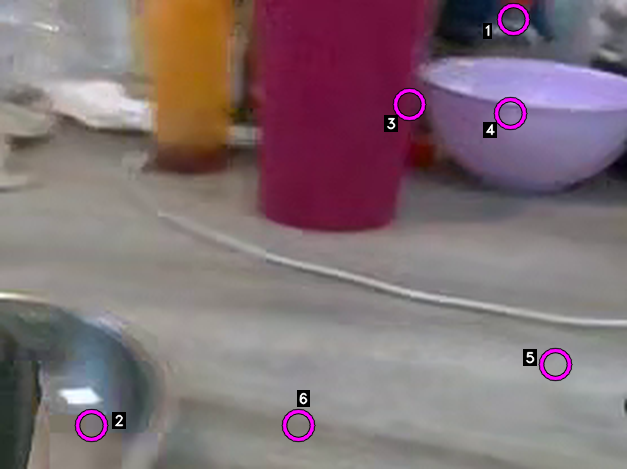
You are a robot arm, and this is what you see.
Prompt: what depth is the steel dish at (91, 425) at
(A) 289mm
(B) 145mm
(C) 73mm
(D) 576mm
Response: (A) 289mm

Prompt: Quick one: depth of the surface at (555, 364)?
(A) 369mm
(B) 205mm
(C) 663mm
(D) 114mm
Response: (A) 369mm

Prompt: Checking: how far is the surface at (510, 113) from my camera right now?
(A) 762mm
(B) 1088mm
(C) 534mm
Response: (C) 534mm

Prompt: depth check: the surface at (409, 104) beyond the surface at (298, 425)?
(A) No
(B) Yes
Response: (B) Yes

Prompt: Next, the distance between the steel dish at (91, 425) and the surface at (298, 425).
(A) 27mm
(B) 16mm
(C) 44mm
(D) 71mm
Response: (D) 71mm

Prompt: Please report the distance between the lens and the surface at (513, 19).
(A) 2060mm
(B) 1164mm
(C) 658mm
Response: (C) 658mm

